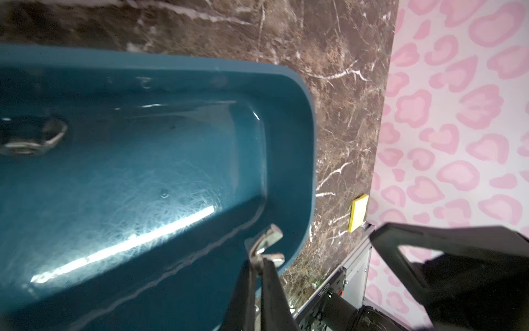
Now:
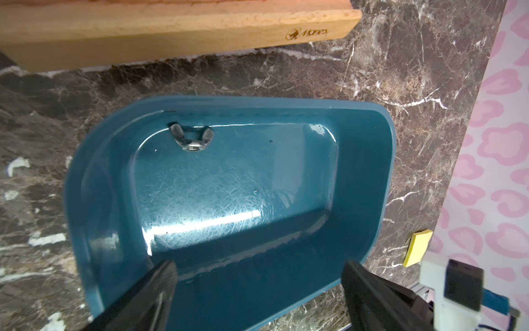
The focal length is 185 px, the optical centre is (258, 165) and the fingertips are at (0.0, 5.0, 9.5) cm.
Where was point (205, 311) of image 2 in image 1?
out of view
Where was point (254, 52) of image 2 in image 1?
[117, 4]
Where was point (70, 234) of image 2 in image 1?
out of view
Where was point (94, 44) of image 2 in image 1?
out of view
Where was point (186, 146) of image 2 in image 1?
[4, 148]
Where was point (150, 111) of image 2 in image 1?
out of view
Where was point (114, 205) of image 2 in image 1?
out of view
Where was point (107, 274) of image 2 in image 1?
out of view
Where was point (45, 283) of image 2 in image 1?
out of view
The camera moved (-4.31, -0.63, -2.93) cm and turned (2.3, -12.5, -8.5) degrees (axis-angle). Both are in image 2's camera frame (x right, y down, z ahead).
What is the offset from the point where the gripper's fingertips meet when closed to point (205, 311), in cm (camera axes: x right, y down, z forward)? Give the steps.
Same point in image 1: out of view, so can't triangulate
Depth by eye ≈ 15.5 cm
Right of the camera ≈ -4.5 cm
Down from the camera ≈ 11.5 cm
Offset = (right, down, depth) − fingertips = (-4.5, 11.5, 15.5) − (0.0, 5.0, 9.5) = (-4.5, 6.5, 6.0) cm
Is that point where the fingertips would close? no
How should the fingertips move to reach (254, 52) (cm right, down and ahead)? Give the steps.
Same point in image 1: (117, 4)
Lens distortion: small
With the camera's turn undone = (117, 4) rotated by (-2.3, 12.5, 8.5) degrees = (196, 20)
Shift in x = 196 − 254 = -58 px
Pixels from centre = 196 − 258 = -62 px
Depth = (focal length × move right − pixels from centre × move ahead) / shift = (185 × (-4.31) − (-62) × (-2.93)) / (-58) = (-797.35 − 181.66) / (-58) = -979.01 / (-58) = 16.9 cm
Right of the camera ≈ -0.4 cm
Down from the camera ≈ -9.6 cm
Offset = (right, down, depth) − fingertips = (-0.4, -9.6, 16.9) − (0.0, 5.0, 9.5) = (-0.4, -14.6, 7.4) cm
Is that point where the fingertips would close? no
